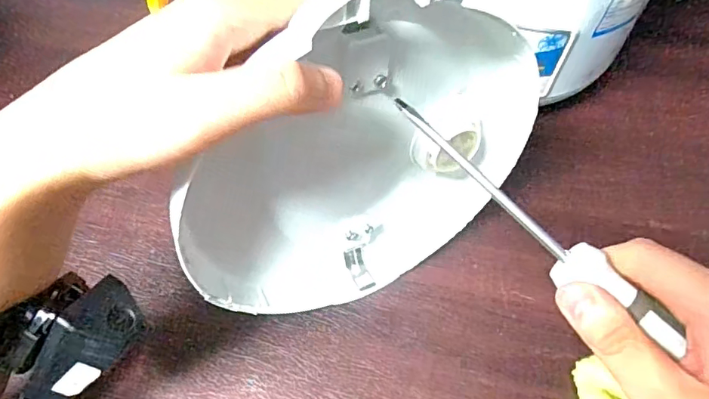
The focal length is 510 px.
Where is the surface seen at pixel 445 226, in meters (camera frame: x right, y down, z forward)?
(0.063, 0.018, 0.357)

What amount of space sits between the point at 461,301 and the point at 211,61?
0.820 feet

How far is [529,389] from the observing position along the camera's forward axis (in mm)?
328

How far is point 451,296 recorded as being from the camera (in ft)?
1.184

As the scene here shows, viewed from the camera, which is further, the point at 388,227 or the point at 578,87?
the point at 578,87

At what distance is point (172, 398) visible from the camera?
0.326 m

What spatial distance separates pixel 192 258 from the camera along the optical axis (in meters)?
0.251

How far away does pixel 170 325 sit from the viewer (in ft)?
1.150

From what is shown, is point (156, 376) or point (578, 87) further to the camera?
point (578, 87)

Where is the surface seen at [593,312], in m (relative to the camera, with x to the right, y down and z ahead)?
(0.092, 0.043, 0.201)

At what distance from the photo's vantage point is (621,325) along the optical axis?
194 mm

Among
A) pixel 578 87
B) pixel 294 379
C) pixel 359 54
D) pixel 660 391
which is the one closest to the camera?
pixel 660 391

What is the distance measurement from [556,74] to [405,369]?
0.238 metres

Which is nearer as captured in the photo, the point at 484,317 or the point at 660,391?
the point at 660,391

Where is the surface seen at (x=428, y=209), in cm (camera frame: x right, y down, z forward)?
(5.1, 0.7, 35.7)

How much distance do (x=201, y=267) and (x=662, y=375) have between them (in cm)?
20.3

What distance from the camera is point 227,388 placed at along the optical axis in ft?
1.075

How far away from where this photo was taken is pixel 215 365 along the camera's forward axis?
1.103ft

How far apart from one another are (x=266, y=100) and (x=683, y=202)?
0.371m

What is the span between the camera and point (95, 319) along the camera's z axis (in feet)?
0.703

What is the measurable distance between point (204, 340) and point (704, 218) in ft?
1.241

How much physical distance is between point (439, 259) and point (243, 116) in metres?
0.239

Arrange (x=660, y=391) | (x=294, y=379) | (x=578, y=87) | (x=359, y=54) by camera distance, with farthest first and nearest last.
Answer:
(x=578, y=87), (x=294, y=379), (x=359, y=54), (x=660, y=391)
